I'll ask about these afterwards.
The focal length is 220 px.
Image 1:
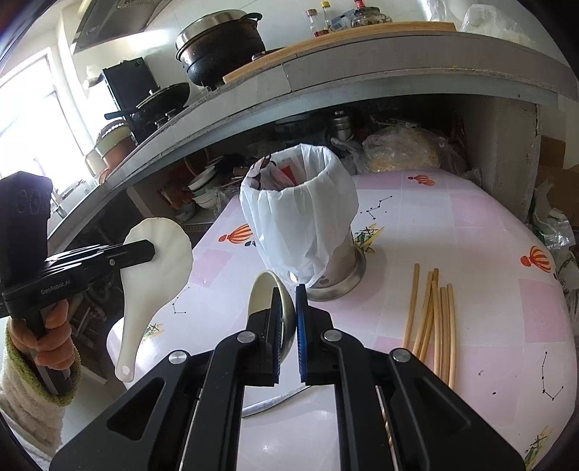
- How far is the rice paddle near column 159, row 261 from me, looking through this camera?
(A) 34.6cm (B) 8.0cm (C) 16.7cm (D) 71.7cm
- C
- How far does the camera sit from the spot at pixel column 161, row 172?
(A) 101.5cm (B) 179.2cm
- A
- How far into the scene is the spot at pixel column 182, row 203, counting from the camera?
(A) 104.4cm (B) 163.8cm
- A
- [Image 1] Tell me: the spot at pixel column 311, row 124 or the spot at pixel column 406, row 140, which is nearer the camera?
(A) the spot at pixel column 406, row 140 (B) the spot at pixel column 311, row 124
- A
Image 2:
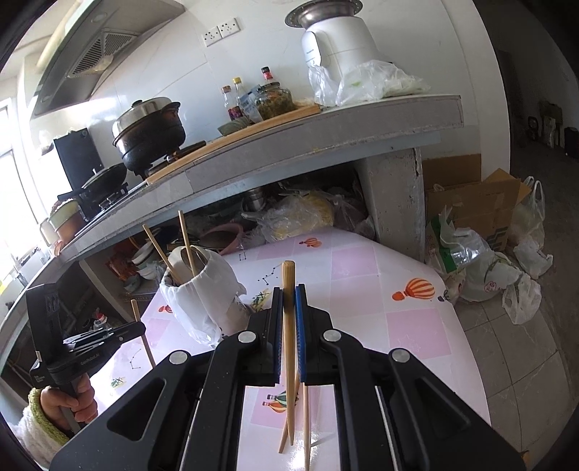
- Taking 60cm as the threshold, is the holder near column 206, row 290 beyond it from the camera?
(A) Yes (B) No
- B
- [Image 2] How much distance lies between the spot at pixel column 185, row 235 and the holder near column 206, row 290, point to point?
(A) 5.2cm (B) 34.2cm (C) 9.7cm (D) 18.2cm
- C
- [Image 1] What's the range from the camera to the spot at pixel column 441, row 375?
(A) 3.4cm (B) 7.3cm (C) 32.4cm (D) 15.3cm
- D
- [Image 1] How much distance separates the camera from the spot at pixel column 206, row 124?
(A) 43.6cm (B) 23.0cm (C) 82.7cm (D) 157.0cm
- A
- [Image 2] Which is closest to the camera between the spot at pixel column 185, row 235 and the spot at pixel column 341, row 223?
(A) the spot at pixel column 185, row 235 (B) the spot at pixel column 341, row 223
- A
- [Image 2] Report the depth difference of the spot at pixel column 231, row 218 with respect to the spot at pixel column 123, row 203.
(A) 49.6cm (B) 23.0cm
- A
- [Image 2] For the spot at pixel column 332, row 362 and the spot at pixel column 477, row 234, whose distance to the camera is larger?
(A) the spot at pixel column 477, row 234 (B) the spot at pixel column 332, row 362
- A
